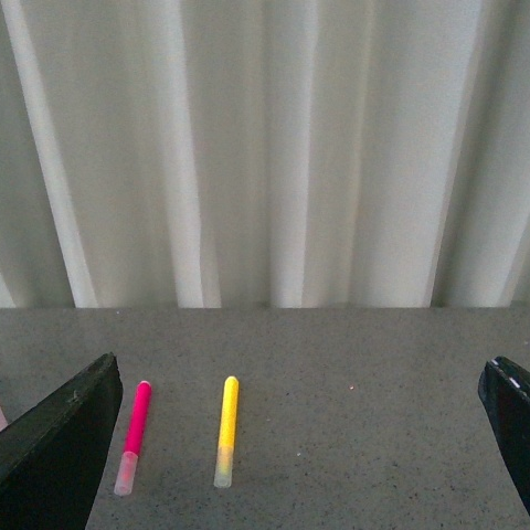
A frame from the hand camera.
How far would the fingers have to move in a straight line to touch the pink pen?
about 375 millimeters
